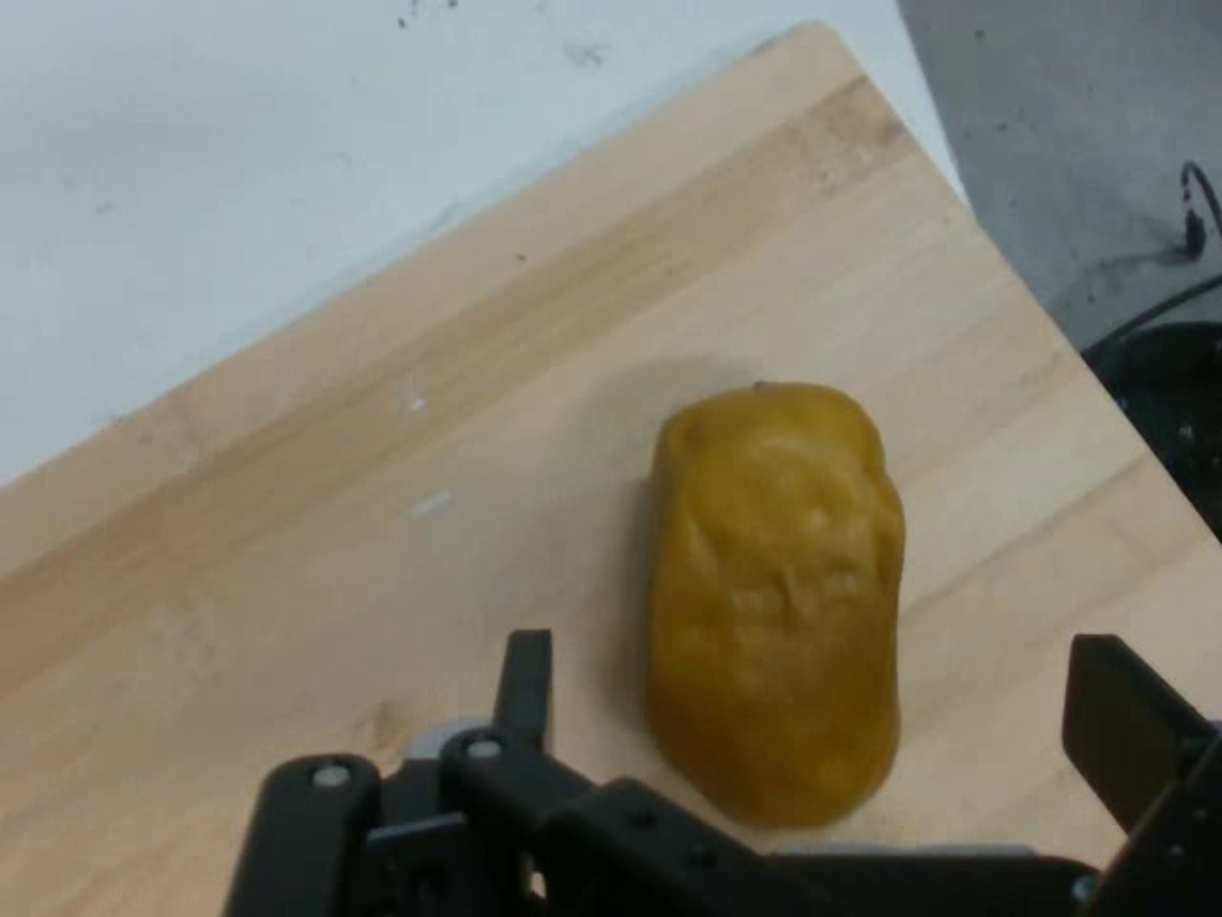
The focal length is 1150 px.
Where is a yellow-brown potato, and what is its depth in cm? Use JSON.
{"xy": [774, 598], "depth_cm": 23.1}
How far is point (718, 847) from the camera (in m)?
0.104
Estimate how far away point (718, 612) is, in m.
0.232
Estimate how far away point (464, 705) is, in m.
0.271
